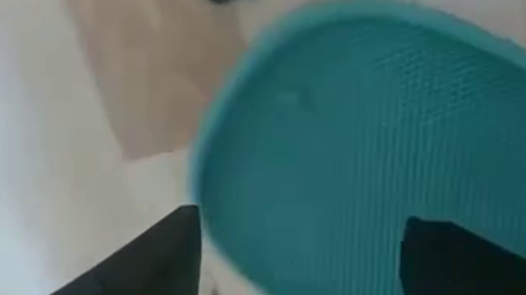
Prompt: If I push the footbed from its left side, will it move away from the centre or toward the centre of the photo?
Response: Away from the centre.

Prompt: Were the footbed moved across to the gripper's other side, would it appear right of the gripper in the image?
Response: No.

